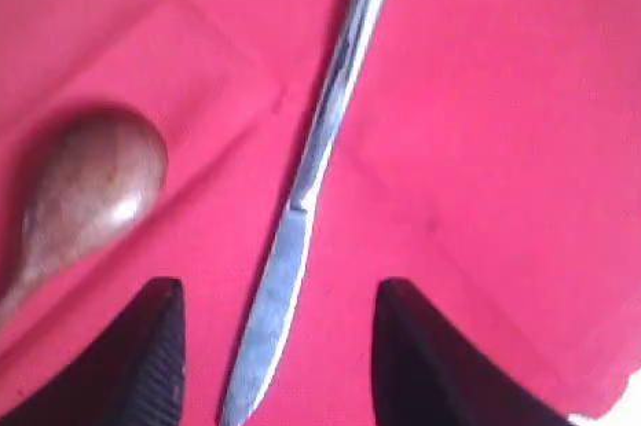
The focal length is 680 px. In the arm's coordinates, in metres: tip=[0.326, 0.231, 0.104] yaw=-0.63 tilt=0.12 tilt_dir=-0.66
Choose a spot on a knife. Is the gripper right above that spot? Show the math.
Knife: at (271, 314)
Spot straight below the gripper: (231, 112)
Offset right in the image: about 0.015 m
Offset up in the image: about -0.077 m
Image right, in the arm's axes = (cos(yaw), sin(yaw)) = (cos(-0.63), sin(-0.63)) = (0.808, -0.589)
Image up, in the arm's axes = (-sin(yaw), cos(yaw)) = (0.589, 0.808)
Move = offset right * image right + offset up * image up = 0.015 * (0.808, -0.589) + (-0.077) * (0.589, 0.808) = (-0.033, -0.071) m
Target = tip + move = (0.326, 0.231) + (-0.033, -0.071) = (0.293, 0.160) m
Length of the move = sqrt((-0.033)^2 + (-0.071)^2) = 0.078 m
Lined up (within 0.02 m)? 0.078 >= 0.02, so no
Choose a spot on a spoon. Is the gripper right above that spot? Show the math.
Spoon: at (101, 180)
Spot straight below the gripper: (231, 112)
Offset right in the image: about -0.042 m
Offset up in the image: about -0.017 m
Image right, in the arm's axes = (cos(yaw), sin(yaw)) = (cos(-0.63), sin(-0.63)) = (0.808, -0.589)
Image up, in the arm's axes = (-sin(yaw), cos(yaw)) = (0.589, 0.808)
Move = offset right * image right + offset up * image up = -0.042 * (0.808, -0.589) + (-0.017) * (0.589, 0.808) = (-0.044, 0.011) m
Target = tip + move = (0.326, 0.231) + (-0.044, 0.011) = (0.282, 0.242) m
Length of the move = sqrt((-0.044)^2 + 0.011^2) = 0.045 m
Lined up (within 0.02 m)? 0.045 >= 0.02, so no
